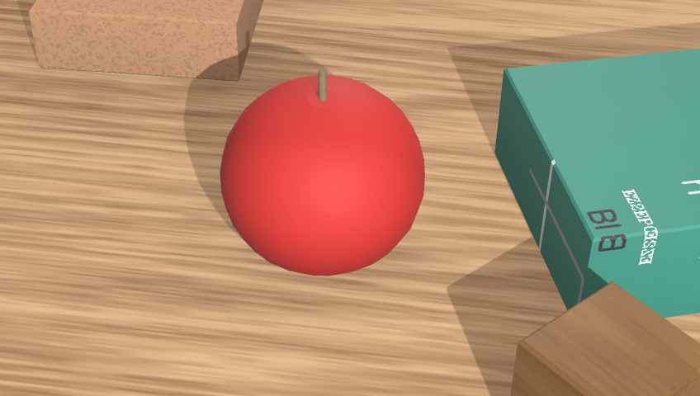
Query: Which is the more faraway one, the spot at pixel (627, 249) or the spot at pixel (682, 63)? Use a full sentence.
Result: Of the spot at pixel (627, 249) and the spot at pixel (682, 63), the more remote from the camera is the spot at pixel (682, 63).
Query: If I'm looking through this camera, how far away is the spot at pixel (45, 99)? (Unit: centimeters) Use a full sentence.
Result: The distance from the camera to the spot at pixel (45, 99) is 47.1cm.
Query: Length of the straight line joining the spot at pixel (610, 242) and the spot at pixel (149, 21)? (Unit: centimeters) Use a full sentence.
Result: Measured in 3D, the distance from the spot at pixel (610, 242) to the spot at pixel (149, 21) is 20.1cm.
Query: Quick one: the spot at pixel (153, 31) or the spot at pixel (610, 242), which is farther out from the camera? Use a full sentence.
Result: Of the spot at pixel (610, 242) and the spot at pixel (153, 31), the one sitting further away is the spot at pixel (153, 31).
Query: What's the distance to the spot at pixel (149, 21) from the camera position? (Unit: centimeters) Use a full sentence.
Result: From the viewpoint of this photo, the spot at pixel (149, 21) is 46.7cm away.
